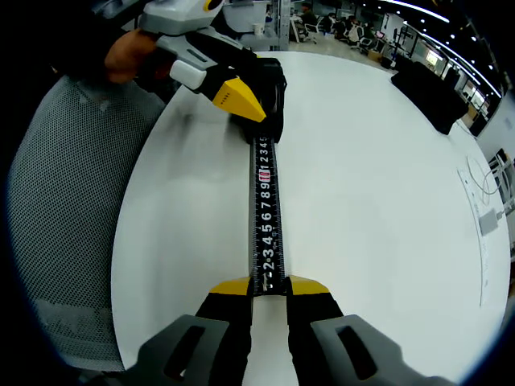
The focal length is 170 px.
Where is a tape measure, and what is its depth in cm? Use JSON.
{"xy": [267, 257], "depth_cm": 11.9}
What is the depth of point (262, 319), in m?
0.109
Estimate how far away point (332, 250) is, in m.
0.132
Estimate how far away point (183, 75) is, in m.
0.105
